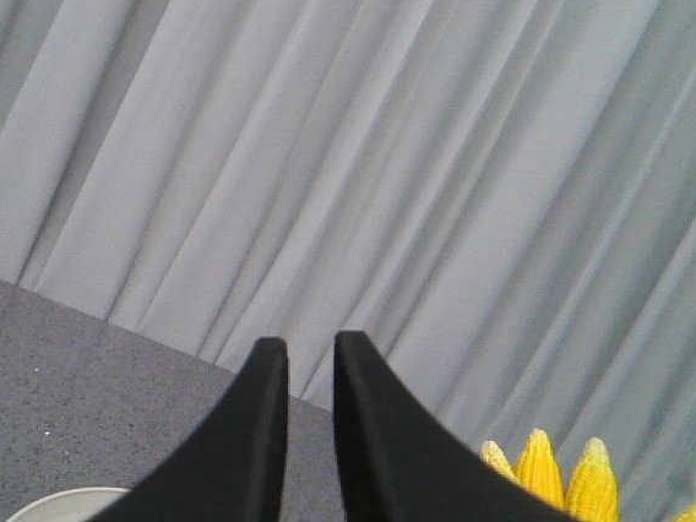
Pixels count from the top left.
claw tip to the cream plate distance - 39 centimetres
